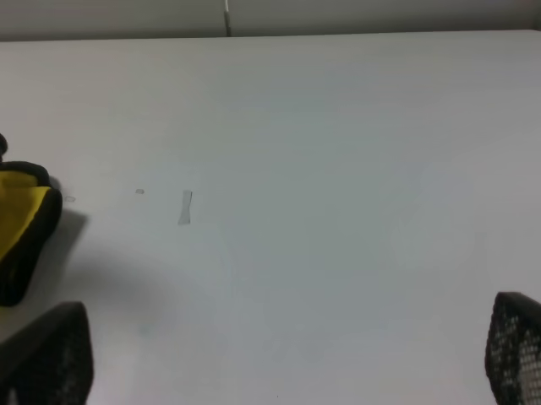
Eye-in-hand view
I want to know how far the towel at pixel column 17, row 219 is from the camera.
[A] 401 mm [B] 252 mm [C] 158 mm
[A]

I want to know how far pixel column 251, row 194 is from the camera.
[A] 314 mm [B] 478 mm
[B]

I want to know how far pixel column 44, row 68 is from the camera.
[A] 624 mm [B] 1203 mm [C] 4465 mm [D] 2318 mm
[A]

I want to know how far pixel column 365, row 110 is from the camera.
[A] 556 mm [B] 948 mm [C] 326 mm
[A]

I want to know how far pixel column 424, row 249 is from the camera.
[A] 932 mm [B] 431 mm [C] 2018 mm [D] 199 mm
[B]

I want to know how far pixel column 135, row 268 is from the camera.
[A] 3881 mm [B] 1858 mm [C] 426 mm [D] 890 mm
[C]

